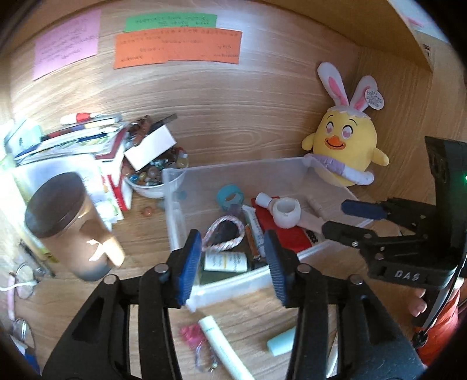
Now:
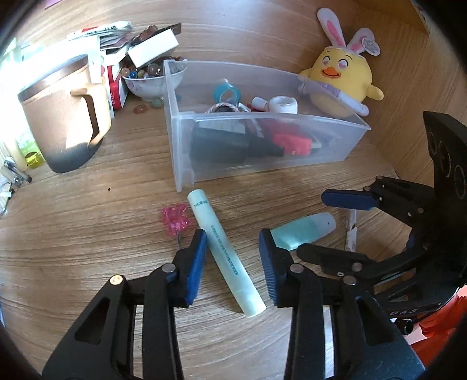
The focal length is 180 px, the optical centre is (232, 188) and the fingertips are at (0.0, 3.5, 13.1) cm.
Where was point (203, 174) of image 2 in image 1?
[212, 296]
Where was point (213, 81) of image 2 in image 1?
[216, 182]
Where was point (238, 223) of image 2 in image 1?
[242, 335]
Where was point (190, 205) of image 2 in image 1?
[202, 330]
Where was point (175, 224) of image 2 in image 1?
[193, 339]
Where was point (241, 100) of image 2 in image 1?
[244, 201]
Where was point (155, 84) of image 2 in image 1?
[158, 190]
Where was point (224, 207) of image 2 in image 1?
[231, 324]
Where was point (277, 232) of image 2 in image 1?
[276, 340]
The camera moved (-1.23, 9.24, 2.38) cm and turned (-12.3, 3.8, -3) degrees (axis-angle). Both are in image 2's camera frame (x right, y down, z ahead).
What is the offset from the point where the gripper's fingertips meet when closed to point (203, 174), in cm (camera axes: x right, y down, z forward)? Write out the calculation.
In image 1: (212, 296)
Lens distortion: too large to triangulate
Depth by eye ≈ 15.8 cm
Right of the camera = (x - centre x) × depth / focal length = (203 - 232) × 15.8 / 180 = -2.5 cm
Down from the camera = (y - centre y) × depth / focal length = (174 - 188) × 15.8 / 180 = -1.2 cm
Offset = (right, down, depth) - fingertips = (-2.5, -1.2, 15.8) - (0.0, 3.5, 13.1) = (-2.5, -4.7, 2.7) cm
Between the fingers? no
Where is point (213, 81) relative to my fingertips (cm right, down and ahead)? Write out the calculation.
In image 1: (216, 182)
Lens distortion: too large to triangulate
Depth by eye ≈ 22.7 cm
Right of the camera ≈ -2.8 cm
Down from the camera ≈ -15.6 cm
Offset = (right, down, depth) - fingertips = (-2.8, -15.6, 22.7) - (0.0, 3.5, 13.1) = (-2.8, -19.1, 9.6) cm
Between the fingers? no
